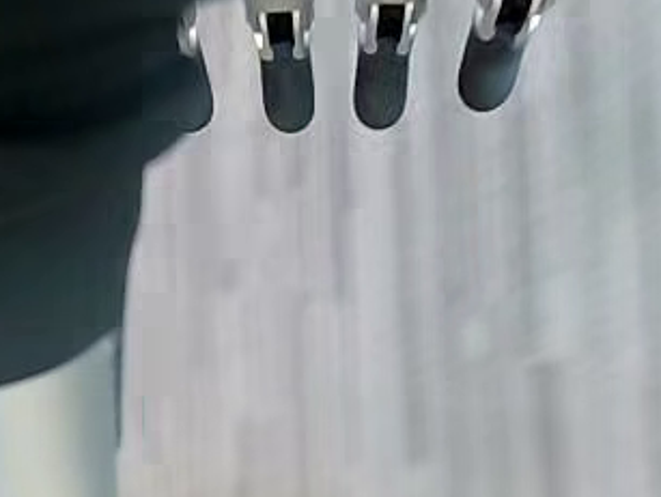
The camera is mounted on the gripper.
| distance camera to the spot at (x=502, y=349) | 33in |
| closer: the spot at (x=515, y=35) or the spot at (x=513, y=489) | the spot at (x=515, y=35) |
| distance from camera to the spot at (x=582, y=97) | 31in |
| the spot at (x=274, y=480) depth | 42in |
